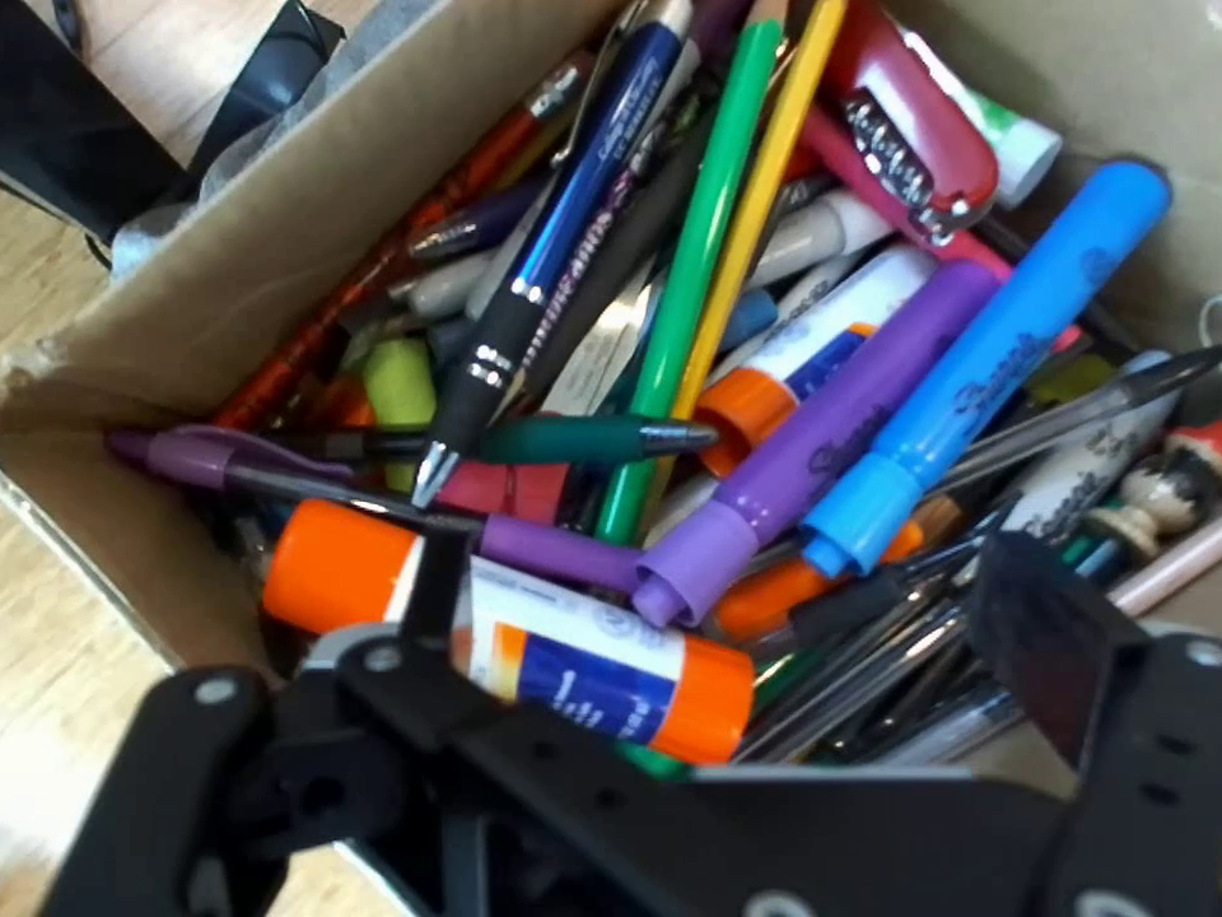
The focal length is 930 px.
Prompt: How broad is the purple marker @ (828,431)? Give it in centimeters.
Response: 1.7 centimeters or so.

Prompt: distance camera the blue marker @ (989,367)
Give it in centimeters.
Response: It's roughly 20.7 centimeters from the lens.

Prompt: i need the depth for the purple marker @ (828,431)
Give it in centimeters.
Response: 20.7 centimeters.

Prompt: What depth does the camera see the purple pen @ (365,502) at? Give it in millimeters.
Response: 208 millimeters or so.

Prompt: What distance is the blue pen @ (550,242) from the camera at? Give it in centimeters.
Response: Depth: 20.6 centimeters.

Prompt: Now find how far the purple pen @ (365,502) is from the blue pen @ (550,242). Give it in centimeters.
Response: About 7.1 centimeters.

